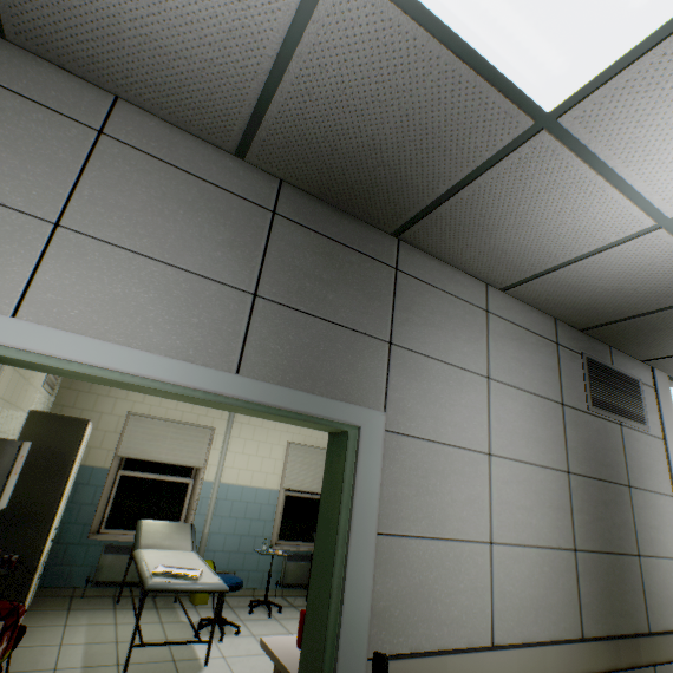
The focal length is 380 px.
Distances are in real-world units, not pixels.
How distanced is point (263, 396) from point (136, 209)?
974 mm

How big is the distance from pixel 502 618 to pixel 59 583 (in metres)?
5.56

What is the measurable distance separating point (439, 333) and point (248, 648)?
13.8 ft

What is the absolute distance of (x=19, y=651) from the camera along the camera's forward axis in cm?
340

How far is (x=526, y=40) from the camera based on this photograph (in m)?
1.31

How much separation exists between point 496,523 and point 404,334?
1.22 m

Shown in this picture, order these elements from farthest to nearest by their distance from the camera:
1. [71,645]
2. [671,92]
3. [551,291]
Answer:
[71,645], [551,291], [671,92]

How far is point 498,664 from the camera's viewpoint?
1.92 meters

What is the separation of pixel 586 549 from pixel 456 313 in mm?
1823

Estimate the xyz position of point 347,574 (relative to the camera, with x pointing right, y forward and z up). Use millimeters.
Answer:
(48, 1645, -1042)

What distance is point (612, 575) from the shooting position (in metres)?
2.64

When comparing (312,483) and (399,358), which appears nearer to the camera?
(399,358)

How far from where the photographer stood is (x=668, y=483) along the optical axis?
339cm

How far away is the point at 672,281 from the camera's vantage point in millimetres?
2457

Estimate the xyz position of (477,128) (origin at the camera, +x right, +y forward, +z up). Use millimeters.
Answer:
(597, 1626, 884)

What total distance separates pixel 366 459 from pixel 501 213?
4.89 ft

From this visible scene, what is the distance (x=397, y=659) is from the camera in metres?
1.65

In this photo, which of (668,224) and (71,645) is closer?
(668,224)

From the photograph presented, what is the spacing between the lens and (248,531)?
20.2ft

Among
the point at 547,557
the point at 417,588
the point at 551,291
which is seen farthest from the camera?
the point at 551,291

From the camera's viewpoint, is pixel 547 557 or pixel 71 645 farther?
pixel 71 645

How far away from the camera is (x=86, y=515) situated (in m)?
5.15

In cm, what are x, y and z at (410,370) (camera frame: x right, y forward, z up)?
(42, 218, -19)
